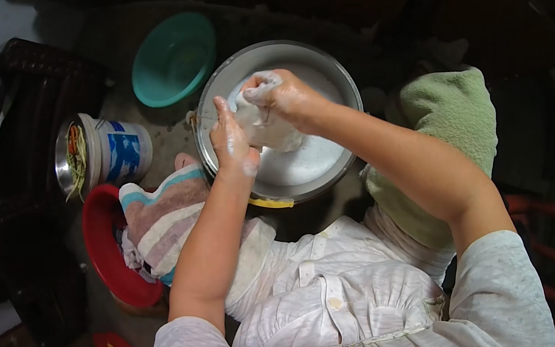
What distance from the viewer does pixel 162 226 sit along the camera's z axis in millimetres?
335

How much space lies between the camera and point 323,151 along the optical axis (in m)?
0.503

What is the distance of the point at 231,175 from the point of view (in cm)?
31.2

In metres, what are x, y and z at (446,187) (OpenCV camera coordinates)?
(0.178, 0.011, 0.197)

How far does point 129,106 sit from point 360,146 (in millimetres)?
1051

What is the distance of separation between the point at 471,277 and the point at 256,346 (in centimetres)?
23.4

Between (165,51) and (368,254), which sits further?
(165,51)

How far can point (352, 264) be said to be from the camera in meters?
0.294

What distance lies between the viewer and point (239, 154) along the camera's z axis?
31.6 centimetres

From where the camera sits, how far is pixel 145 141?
0.813 m

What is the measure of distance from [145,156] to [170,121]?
16.8cm

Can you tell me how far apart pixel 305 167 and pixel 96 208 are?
651 mm

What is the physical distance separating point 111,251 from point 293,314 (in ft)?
2.294

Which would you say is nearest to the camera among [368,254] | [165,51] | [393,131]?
[393,131]

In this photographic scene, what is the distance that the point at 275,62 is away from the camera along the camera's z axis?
50.7cm

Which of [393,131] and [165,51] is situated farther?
[165,51]

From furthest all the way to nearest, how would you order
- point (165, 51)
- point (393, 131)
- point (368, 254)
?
point (165, 51), point (368, 254), point (393, 131)

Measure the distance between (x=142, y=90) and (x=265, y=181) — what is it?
629 millimetres

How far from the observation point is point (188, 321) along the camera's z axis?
0.226m

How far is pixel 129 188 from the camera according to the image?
0.384 m

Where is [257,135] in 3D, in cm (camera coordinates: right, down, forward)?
(-2.8, -5.6, 33.2)

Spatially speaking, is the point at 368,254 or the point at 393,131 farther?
the point at 368,254

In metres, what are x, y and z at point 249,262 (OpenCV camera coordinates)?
(-0.050, 0.157, 0.389)
